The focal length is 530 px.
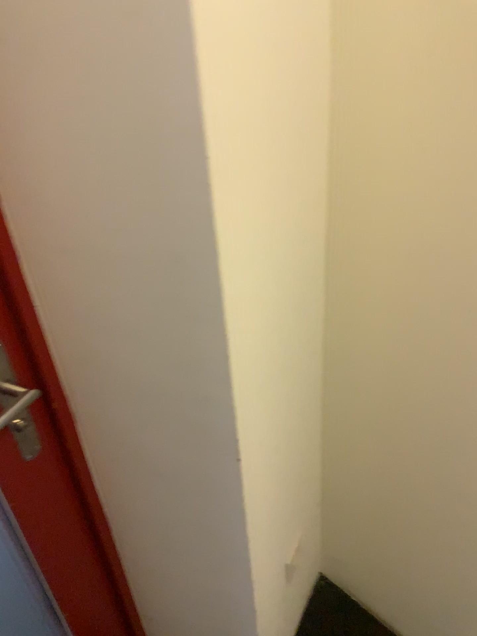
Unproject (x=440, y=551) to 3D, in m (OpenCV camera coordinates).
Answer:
(0.42, 0.50, 1.10)

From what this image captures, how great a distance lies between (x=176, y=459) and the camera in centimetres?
83

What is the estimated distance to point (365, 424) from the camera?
43.4 inches

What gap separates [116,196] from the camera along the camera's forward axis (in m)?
0.60

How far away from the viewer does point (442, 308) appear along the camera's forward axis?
0.83m

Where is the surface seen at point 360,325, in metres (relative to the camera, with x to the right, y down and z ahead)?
(0.23, 0.03, 0.99)

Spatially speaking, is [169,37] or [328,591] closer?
[169,37]

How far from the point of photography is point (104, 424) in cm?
87

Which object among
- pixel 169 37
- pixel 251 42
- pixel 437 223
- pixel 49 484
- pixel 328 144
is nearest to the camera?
pixel 169 37

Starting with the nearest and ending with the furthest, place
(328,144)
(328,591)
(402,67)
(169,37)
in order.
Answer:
(169,37), (402,67), (328,144), (328,591)

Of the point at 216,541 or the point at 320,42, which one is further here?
the point at 216,541

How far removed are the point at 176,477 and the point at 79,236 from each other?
0.43m

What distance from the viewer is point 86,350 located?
2.55 feet

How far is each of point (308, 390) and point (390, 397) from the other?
169 millimetres

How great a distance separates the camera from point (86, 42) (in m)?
0.51

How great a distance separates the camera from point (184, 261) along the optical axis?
0.61m

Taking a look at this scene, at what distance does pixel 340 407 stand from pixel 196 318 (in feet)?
1.96

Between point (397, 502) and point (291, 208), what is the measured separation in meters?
0.71

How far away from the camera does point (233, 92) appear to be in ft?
1.78

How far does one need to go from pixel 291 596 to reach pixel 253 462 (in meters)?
0.62

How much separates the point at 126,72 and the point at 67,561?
89cm

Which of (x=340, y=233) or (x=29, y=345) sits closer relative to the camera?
(x=29, y=345)

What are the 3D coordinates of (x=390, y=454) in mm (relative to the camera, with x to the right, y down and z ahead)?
(313, 294, 1082)
